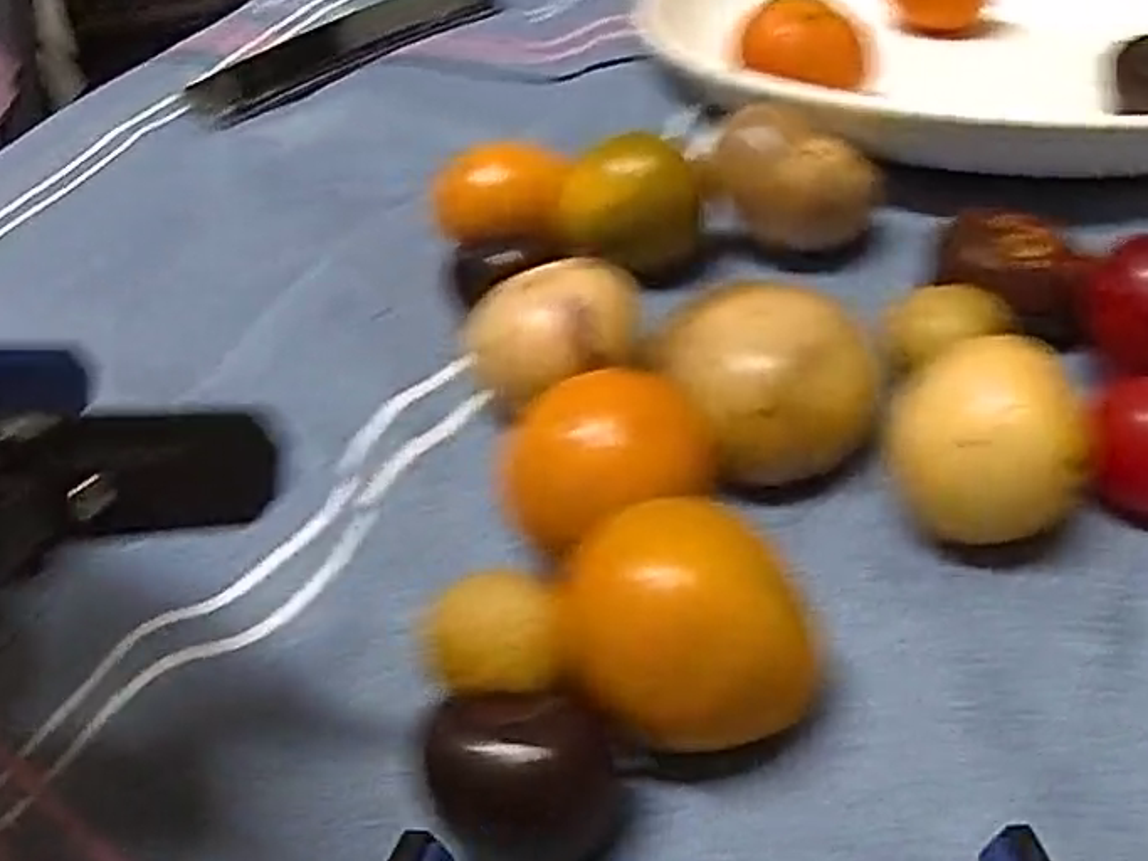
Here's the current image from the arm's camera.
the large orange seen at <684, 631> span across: 3.5 cm
